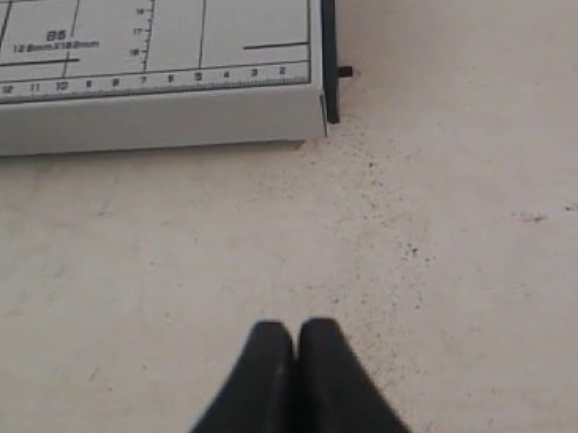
Input: Please compute the straight-line distance between the surface at column 84, row 399 and the surface at column 30, row 180.
Options: 0.36 metres | 0.09 metres | 0.69 metres | 0.18 metres
Output: 0.09 metres
Input: Find the distance between the surface at column 267, row 38 and the camera.
Options: 1.17 metres | 0.28 metres | 0.57 metres | 0.14 metres
Output: 0.28 metres
Input: Which is at a greater distance from the camera, the surface at column 84, row 399 or the surface at column 30, row 180?
Options: the surface at column 30, row 180 | the surface at column 84, row 399
Output: the surface at column 30, row 180
Input: Tell me how far into the scene the surface at column 149, row 56 sits, measured from the camera.
Options: 0.08 metres | 0.28 metres | 0.04 metres | 0.15 metres
Output: 0.28 metres
